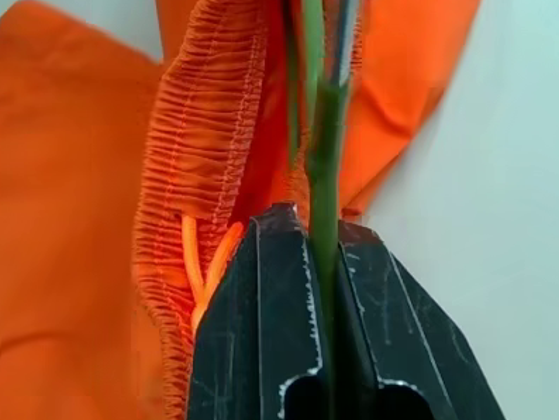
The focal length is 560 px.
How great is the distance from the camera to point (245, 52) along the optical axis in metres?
0.13

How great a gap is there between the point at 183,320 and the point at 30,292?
148 mm

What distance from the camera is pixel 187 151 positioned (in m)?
0.13

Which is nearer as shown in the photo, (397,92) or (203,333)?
(203,333)

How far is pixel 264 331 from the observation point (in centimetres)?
6.2

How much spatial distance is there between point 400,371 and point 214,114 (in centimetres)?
8.1

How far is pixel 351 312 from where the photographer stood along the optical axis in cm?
6.6

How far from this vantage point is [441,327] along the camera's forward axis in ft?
0.22

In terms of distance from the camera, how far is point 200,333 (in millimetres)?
65

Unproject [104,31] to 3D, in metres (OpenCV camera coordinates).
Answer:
(-0.092, -0.094, 0.286)

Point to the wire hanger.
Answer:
(317, 123)

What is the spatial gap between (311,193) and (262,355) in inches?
1.01

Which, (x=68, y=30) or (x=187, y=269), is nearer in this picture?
(x=187, y=269)

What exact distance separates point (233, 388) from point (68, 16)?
27.2 cm

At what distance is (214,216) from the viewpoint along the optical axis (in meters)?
0.13

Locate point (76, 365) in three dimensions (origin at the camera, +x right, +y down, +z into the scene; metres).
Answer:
(-0.087, 0.067, 0.237)

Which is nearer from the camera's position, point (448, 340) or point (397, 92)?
point (448, 340)

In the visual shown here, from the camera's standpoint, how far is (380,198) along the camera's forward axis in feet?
0.78
